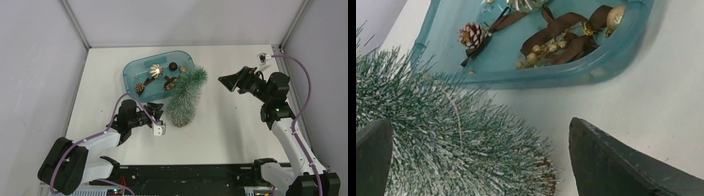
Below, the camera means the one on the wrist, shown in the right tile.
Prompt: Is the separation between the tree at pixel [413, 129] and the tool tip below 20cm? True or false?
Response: True

